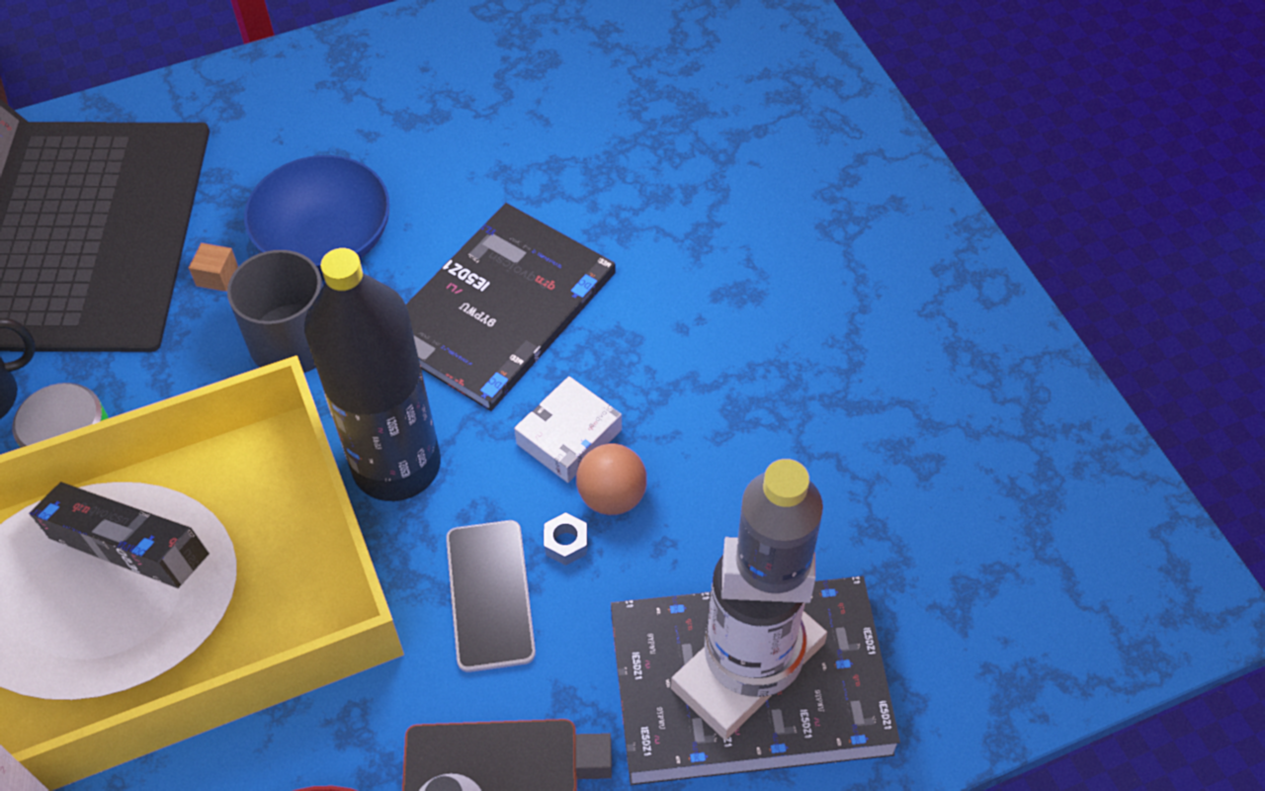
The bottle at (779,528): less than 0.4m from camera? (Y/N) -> N
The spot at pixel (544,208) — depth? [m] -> It's roughly 1.60m from the lens.
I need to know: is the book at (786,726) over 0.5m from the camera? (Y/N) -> Y
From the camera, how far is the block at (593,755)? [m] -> Looks like 1.23m.
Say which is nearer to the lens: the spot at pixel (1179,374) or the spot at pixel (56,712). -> Going with the spot at pixel (56,712).
